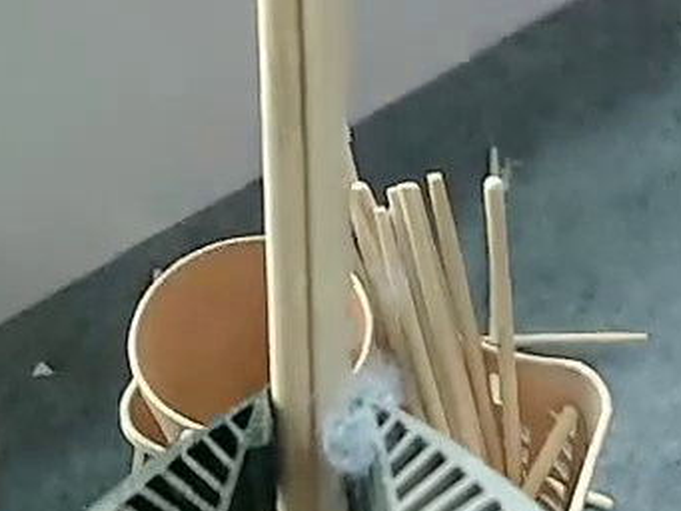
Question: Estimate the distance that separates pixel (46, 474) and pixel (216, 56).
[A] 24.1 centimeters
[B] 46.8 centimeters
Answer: A

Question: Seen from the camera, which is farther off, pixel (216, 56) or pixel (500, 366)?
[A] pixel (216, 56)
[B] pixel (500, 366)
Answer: A

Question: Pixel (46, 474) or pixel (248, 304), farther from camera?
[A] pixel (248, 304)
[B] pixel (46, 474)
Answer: B

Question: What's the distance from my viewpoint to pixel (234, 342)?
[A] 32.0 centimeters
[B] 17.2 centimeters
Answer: A

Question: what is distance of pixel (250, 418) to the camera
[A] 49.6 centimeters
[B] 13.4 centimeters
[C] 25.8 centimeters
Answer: B

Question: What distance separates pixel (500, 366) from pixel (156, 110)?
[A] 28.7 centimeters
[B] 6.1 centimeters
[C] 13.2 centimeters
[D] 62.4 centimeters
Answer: A

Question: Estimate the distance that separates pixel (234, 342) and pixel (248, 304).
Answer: 1.7 centimeters

